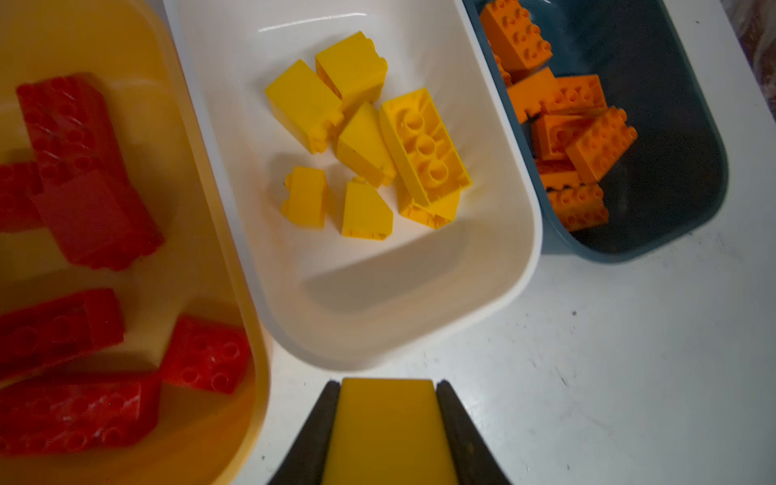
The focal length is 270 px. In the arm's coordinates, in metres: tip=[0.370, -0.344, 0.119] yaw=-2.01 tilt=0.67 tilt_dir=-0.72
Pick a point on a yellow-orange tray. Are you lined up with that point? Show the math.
Yellow-orange tray: pixel (229, 251)
Spot straight below the gripper: (386, 391)
Offset right in the picture ~ -0.066 m
Offset up in the picture ~ 0.049 m
Picture right, in the arm's axes = (cos(yaw), sin(yaw)) = (cos(-2.01), sin(-2.01)) = (-0.425, -0.905)
Picture up, in the arm's axes = (-sin(yaw), cos(yaw)) = (0.905, -0.425)
Move = offset right * picture right + offset up * picture up = -0.066 * (-0.425, -0.905) + 0.049 * (0.905, -0.425) = (0.072, 0.039) m
Target = tip + move = (0.370, -0.344) + (0.072, 0.039) = (0.442, -0.305) m
Distance to move = sqrt(0.072**2 + 0.039**2) = 0.082 m
Lined up (within 0.02 m)? 0.082 >= 0.02, so no
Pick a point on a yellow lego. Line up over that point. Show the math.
Yellow lego: pixel (389, 429)
Spot straight below the gripper: (386, 391)
Offset right in the picture ~ -0.003 m
Offset up in the picture ~ -0.003 m
Picture right, in the arm's axes = (cos(yaw), sin(yaw)) = (cos(-2.01), sin(-2.01)) = (-0.425, -0.905)
Picture up, in the arm's axes = (-sin(yaw), cos(yaw)) = (0.905, -0.425)
Move = offset right * picture right + offset up * picture up = -0.003 * (-0.425, -0.905) + (-0.003) * (0.905, -0.425) = (-0.001, 0.004) m
Target = tip + move = (0.370, -0.344) + (-0.001, 0.004) = (0.369, -0.340) m
Distance to move = sqrt((-0.001)**2 + 0.004**2) = 0.004 m
Lined up before moving (within 0.02 m)? 0.004 < 0.02, so yes
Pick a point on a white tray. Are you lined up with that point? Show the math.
White tray: pixel (508, 219)
Spot straight below the gripper: (386, 391)
Offset right in the picture ~ 0.091 m
Offset up in the picture ~ 0.074 m
Picture right, in the arm's axes = (cos(yaw), sin(yaw)) = (cos(-2.01), sin(-2.01)) = (-0.425, -0.905)
Picture up, in the arm's axes = (-sin(yaw), cos(yaw)) = (0.905, -0.425)
Move = offset right * picture right + offset up * picture up = 0.091 * (-0.425, -0.905) + 0.074 * (0.905, -0.425) = (0.028, -0.114) m
Target = tip + move = (0.370, -0.344) + (0.028, -0.114) = (0.398, -0.458) m
Distance to move = sqrt(0.028**2 + (-0.114)**2) = 0.117 m
Lined up (within 0.02 m)? 0.117 >= 0.02, so no
